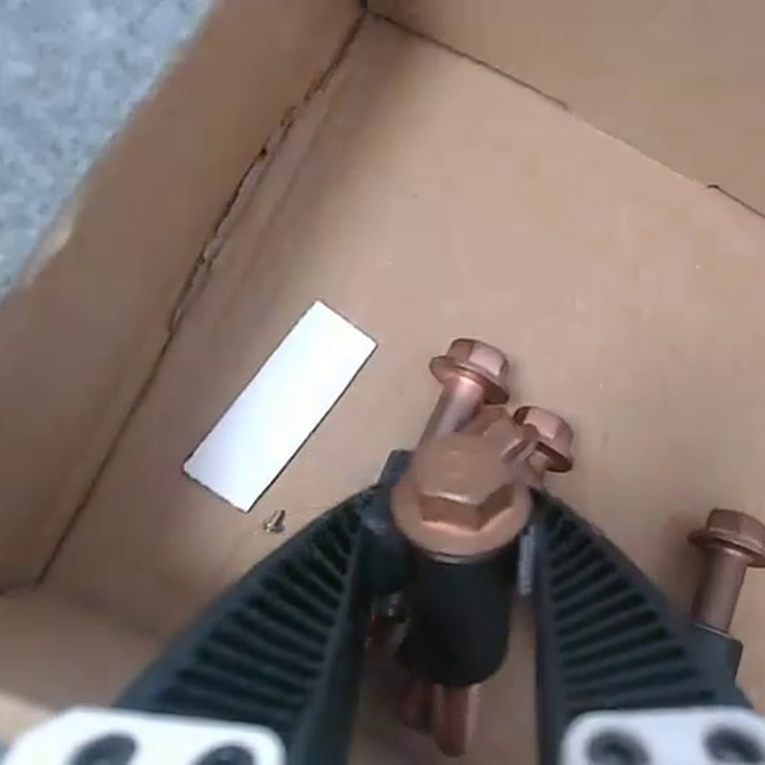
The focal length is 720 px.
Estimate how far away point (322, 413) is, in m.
0.168
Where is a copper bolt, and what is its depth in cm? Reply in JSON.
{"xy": [730, 541], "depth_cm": 17.7}
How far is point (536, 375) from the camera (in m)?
0.190
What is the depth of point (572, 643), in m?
0.091
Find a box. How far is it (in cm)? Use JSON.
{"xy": [698, 206], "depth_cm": 22.2}
